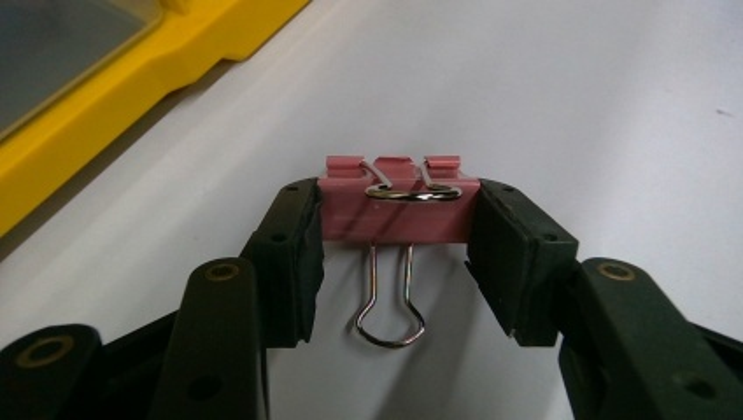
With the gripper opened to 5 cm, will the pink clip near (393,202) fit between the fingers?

yes

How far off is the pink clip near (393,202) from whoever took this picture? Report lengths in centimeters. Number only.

9.2

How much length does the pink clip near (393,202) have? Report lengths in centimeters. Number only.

3.7

